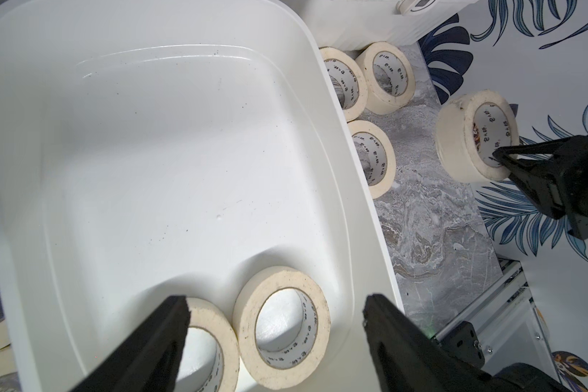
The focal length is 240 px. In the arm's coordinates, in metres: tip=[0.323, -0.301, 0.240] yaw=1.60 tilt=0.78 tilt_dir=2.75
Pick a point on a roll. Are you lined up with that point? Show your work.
Roll: pixel (466, 160)
Where the gripper would land if lowered vertically: (208, 259)
Offset right in the picture ≈ 0.311 m
Offset up in the picture ≈ 0.117 m
Picture right, in the arm's axes = (cos(yaw), sin(yaw)) = (cos(1.60), sin(1.60)) = (-0.029, 1.000)
Picture up, in the arm's axes = (-sin(yaw), cos(yaw)) = (-1.000, -0.029)
Move = offset right × picture right + offset up × picture up = 0.311 × (-0.029, 1.000) + 0.117 × (-1.000, -0.029) = (-0.126, 0.308) m
Goal = tip + move = (0.323, -0.301) + (-0.126, 0.308) = (0.197, 0.007) m
Length of the move = √((-0.126)² + 0.308²) = 0.333 m
Lined up (within 0.02 m)? 0.333 ≥ 0.02, so no
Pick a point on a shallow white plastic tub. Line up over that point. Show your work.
Shallow white plastic tub: pixel (169, 167)
Where the gripper would land if lowered vertically: (208, 259)
Offset right in the picture ≈ -0.053 m
Offset up in the picture ≈ 0.104 m
Picture right, in the arm's axes = (cos(yaw), sin(yaw)) = (cos(1.60), sin(1.60)) = (-0.029, 1.000)
Picture up, in the arm's axes = (-sin(yaw), cos(yaw)) = (-1.000, -0.029)
Move = offset right × picture right + offset up × picture up = -0.053 × (-0.029, 1.000) + 0.104 × (-1.000, -0.029) = (-0.102, -0.056) m
Goal = tip + move = (0.323, -0.301) + (-0.102, -0.056) = (0.221, -0.357) m
Length of the move = √((-0.102)² + (-0.056)²) = 0.116 m
Lined up before the move (within 0.02 m)? 0.116 ≥ 0.02, so no
